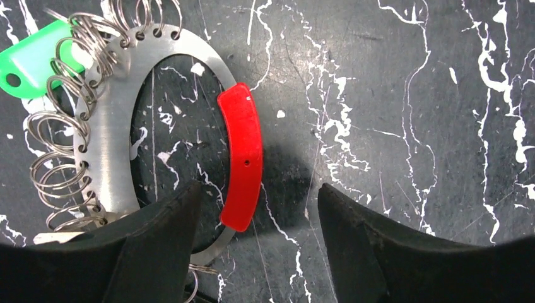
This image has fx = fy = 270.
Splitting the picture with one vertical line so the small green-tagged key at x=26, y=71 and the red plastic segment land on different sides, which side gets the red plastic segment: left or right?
right
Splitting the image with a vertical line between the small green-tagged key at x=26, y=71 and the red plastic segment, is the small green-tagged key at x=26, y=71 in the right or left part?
left
